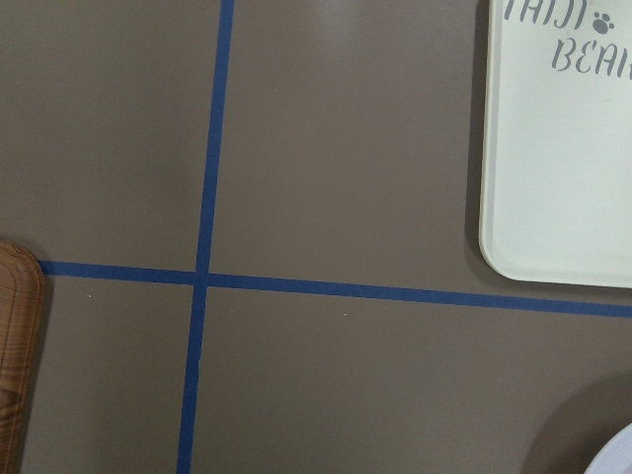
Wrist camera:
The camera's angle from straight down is 8°.
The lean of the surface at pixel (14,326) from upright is 73°.
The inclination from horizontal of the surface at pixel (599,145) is 0°.
